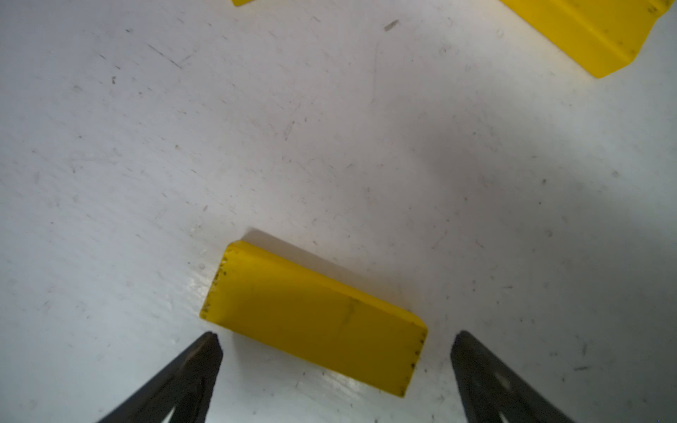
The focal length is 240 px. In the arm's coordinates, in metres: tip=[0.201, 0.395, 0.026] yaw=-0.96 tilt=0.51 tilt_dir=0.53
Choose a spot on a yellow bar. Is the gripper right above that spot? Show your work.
Yellow bar: pixel (314, 318)
Spot straight below the gripper: (337, 344)
Error right in the picture ≈ -0.010 m
Error up in the picture ≈ 0.009 m
Picture right, in the arm's axes = (cos(yaw), sin(yaw)) = (cos(-0.96), sin(-0.96)) = (0.574, -0.819)
Picture up, in the arm's axes = (-sin(yaw), cos(yaw)) = (0.819, 0.574)
Move = error right · picture right + error up · picture up = -0.010 · (0.574, -0.819) + 0.009 · (0.819, 0.574) = (0.002, 0.013) m
New position = tip + move = (0.201, 0.395) + (0.002, 0.013) = (0.203, 0.408) m
Length of the move = √(0.002² + 0.013²) = 0.013 m
Lined up (within 0.02 m)? 0.013 < 0.02, so yes
